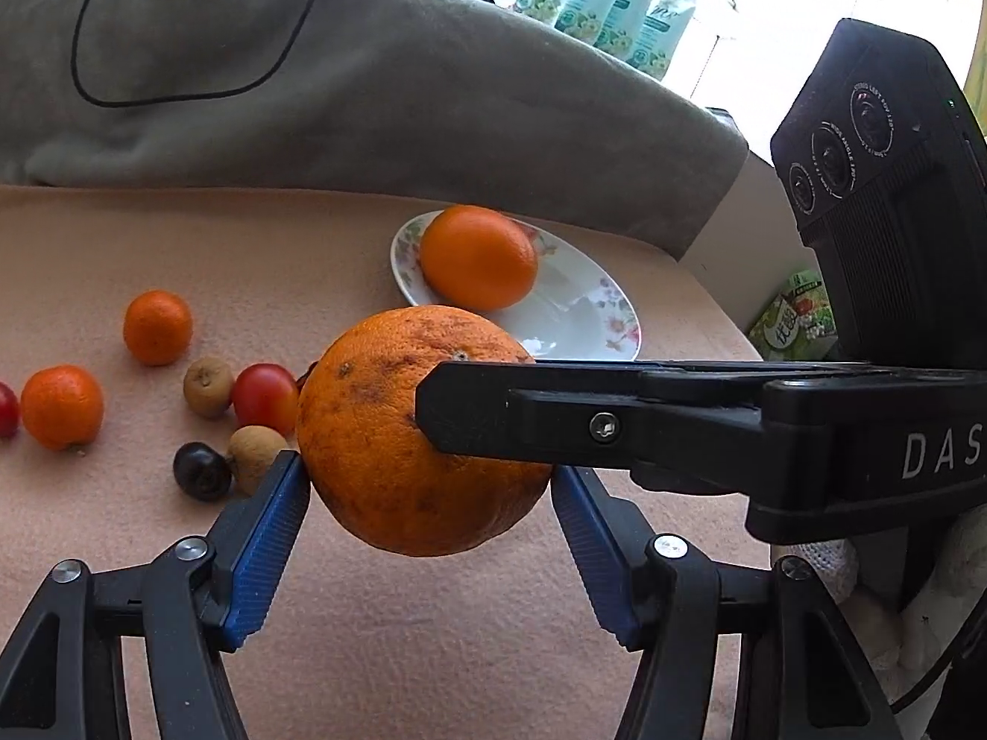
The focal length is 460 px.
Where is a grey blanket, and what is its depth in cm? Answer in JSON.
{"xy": [408, 86], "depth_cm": 28.8}
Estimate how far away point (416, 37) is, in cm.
26.6
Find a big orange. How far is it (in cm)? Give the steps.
Location: (478, 257)
Endpoints: (420, 240), (536, 277)
Size in pixels = √((536 − 420)² + (277 − 240)²) = 122 px
Physical size ≈ 7.6 cm
Depth = focal length × physical size ÷ size in pixels = 460 × 7.6 ÷ 122 = 28.7 cm
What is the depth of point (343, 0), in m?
0.243
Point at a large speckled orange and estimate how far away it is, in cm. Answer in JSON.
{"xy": [408, 499], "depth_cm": 9.4}
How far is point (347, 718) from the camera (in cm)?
11.3
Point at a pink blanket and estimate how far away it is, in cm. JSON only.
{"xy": [462, 681], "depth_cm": 13.4}
